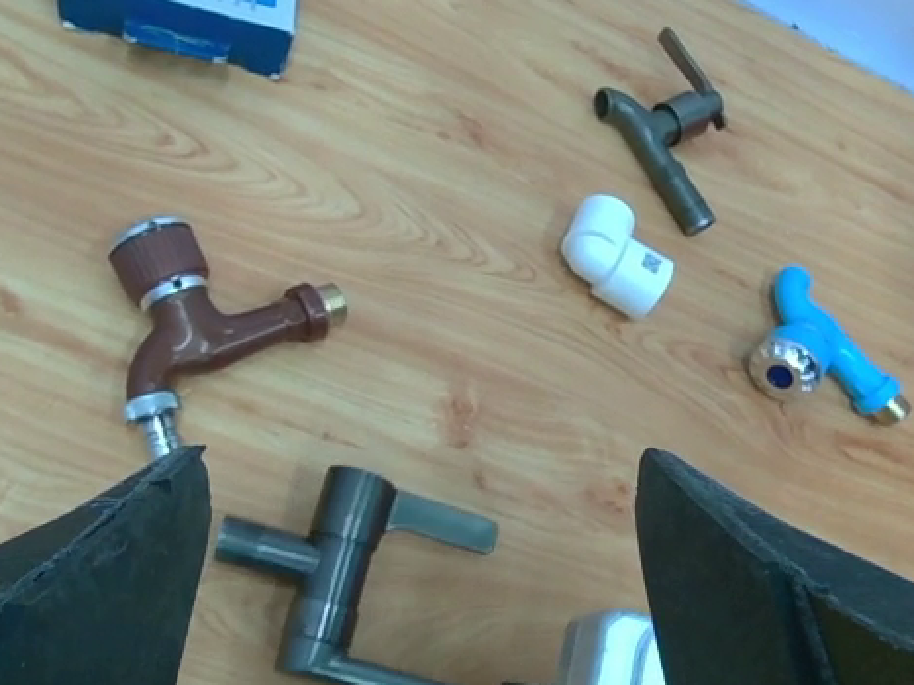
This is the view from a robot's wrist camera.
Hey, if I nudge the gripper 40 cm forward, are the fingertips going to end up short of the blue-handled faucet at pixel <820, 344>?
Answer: no
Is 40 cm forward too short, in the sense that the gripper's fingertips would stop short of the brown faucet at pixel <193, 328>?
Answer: no
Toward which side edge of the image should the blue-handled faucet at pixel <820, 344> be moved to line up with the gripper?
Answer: left
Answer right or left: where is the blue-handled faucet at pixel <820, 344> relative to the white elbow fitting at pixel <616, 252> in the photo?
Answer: right
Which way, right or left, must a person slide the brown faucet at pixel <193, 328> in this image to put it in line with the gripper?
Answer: right
